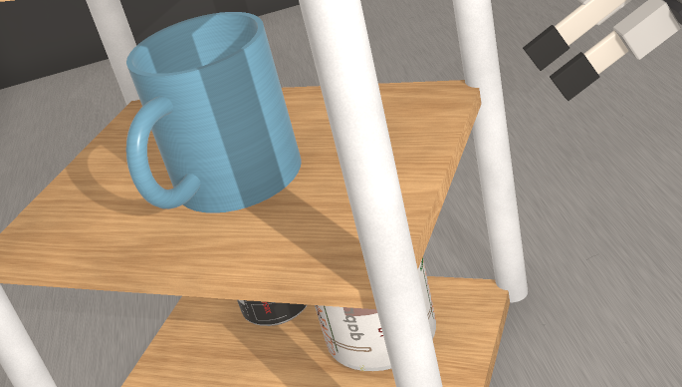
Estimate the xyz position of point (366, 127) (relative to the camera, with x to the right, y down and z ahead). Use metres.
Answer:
(0.010, -0.024, 0.321)

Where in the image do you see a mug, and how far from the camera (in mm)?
(211, 115), 428 mm

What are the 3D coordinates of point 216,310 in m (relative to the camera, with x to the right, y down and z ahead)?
(-0.093, 0.088, 0.648)

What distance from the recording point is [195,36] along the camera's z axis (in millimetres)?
479

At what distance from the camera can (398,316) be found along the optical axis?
14.60 inches

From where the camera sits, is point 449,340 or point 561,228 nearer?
point 449,340

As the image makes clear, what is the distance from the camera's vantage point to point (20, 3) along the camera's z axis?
110.2cm

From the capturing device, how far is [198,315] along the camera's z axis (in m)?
0.648

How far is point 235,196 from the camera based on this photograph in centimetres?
45.5

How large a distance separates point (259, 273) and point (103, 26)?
10.04 inches

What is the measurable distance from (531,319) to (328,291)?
0.790 feet

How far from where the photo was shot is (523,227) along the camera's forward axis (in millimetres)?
670

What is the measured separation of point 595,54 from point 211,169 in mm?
297

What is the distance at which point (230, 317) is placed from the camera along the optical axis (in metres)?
0.638

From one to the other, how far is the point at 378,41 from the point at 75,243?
616mm

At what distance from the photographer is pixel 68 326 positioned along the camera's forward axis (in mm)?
689
